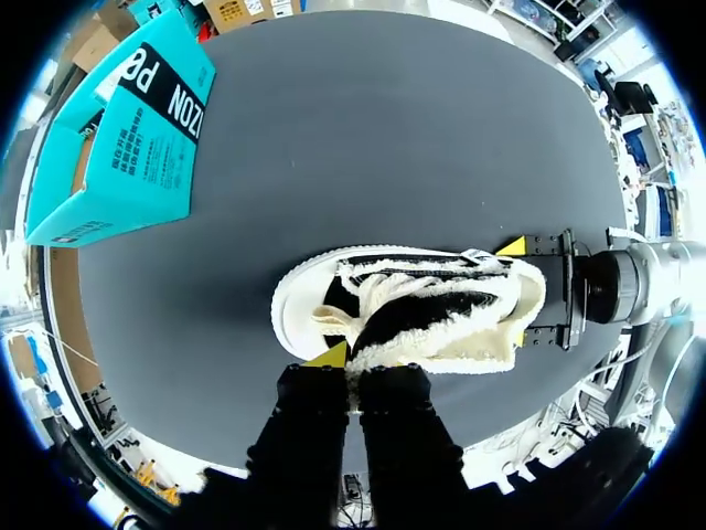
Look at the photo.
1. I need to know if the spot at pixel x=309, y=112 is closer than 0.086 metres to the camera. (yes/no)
No
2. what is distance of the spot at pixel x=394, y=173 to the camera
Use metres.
Estimated at 0.218 metres.
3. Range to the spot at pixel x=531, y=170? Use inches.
Its depth is about 9.0 inches.
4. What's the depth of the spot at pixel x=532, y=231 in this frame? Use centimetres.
About 22.8 centimetres from the camera.
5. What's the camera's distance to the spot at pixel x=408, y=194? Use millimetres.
About 219 millimetres from the camera.
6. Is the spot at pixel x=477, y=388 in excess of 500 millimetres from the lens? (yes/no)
No
